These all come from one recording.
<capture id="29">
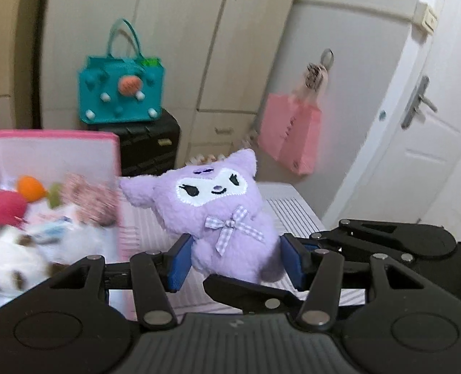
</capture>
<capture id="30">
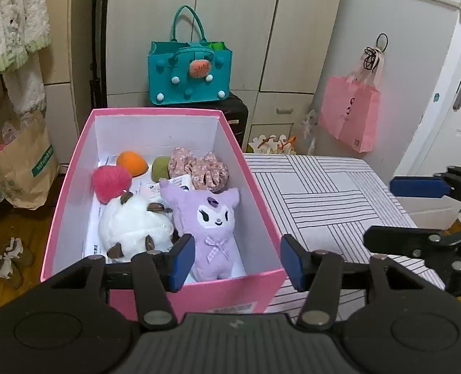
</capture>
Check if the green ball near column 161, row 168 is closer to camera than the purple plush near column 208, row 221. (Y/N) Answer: N.
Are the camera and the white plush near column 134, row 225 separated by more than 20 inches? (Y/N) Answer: N.
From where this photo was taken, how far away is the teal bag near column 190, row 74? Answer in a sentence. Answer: The camera is 33.0 inches from the teal bag near column 190, row 74.
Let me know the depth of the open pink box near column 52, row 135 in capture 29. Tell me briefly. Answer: 12.5 inches, roughly.
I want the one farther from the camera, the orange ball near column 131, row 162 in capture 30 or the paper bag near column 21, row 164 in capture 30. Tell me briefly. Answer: the paper bag
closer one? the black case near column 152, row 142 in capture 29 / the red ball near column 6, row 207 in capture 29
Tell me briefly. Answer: The red ball is the nearer one.
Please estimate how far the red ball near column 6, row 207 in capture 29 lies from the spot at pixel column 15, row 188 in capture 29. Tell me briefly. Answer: Roughly 3.0 inches in a straight line.
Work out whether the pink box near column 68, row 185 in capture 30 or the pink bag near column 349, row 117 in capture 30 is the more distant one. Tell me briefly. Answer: It's the pink bag.
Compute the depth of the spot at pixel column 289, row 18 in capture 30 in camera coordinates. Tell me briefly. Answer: Roughly 39.8 inches.
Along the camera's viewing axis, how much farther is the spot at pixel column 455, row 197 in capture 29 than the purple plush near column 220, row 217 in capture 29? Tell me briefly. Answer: I'd say 41.3 inches.
